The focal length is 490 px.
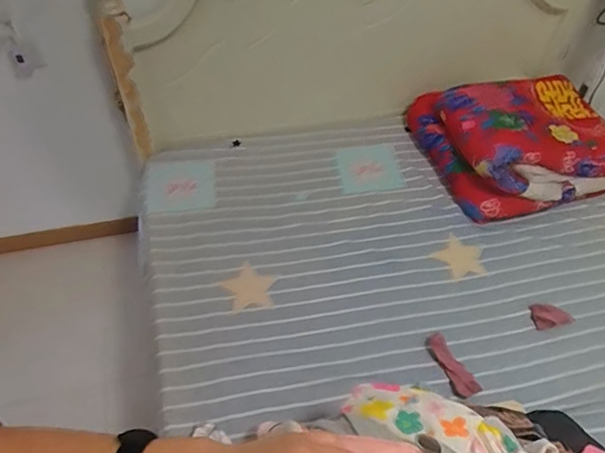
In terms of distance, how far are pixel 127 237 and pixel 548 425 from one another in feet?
4.894

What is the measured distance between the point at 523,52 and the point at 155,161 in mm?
1376

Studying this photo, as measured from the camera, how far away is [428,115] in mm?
1690

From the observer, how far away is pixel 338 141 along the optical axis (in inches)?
68.68

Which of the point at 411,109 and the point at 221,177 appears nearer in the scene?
the point at 221,177

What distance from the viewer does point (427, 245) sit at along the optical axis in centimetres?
144.8

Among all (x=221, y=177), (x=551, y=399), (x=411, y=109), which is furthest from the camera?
(x=411, y=109)

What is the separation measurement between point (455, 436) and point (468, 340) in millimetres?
564

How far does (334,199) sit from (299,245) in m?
0.229

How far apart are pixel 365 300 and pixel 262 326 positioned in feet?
0.944

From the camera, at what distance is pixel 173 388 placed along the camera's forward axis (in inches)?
43.15

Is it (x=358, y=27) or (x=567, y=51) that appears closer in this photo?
(x=358, y=27)

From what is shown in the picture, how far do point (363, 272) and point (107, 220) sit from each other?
1.115 meters

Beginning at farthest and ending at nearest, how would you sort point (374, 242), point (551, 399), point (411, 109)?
point (411, 109), point (374, 242), point (551, 399)

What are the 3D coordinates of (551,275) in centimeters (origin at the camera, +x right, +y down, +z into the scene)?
(71.6, 14.1, 140.4)

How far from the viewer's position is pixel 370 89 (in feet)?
5.708

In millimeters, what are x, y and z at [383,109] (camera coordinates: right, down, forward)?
(299, -431, 1816)

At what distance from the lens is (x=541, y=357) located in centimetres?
119.7

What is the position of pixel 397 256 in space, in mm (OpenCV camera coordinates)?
(277, 87, 1425)

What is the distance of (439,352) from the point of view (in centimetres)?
119.1

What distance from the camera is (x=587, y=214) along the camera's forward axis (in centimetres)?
154.5

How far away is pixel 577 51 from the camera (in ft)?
5.978

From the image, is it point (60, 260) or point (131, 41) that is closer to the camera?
point (131, 41)
